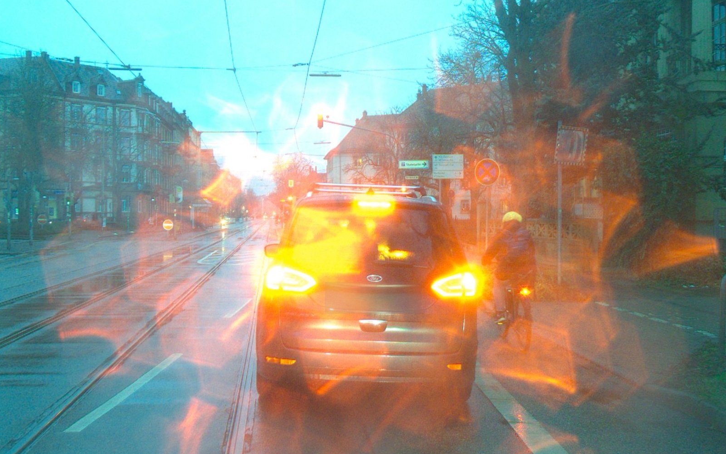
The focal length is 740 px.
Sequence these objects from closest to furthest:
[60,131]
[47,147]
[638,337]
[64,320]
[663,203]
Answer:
[638,337] → [64,320] → [663,203] → [47,147] → [60,131]

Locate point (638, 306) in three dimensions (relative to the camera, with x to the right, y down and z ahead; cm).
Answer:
(479, 133, 1297)

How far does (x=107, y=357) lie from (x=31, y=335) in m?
2.10

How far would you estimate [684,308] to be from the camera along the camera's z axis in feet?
41.4

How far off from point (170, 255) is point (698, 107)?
33.9m

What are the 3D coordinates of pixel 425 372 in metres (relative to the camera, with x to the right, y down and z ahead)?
(0.47, 1.04, 5.54)

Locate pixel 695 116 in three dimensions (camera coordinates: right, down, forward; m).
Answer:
(10.05, -3.17, 22.51)

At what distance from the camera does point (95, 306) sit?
1262 centimetres

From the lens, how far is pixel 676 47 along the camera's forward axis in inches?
962

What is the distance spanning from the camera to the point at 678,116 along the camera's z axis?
77.0 ft

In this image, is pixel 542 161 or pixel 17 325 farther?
pixel 542 161

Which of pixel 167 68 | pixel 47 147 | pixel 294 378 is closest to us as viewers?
pixel 294 378

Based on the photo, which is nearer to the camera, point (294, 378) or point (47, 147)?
point (294, 378)

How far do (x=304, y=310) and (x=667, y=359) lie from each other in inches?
199

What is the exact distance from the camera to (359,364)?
544cm

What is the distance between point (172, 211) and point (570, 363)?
40.7 meters

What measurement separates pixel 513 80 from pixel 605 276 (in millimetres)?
6322

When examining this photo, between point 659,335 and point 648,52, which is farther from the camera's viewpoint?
point 648,52

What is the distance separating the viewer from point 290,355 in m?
5.54

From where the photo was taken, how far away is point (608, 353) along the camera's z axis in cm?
898

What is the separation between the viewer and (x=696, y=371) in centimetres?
753

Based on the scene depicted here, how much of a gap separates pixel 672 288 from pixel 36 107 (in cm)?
5131

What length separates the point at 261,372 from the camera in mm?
5496
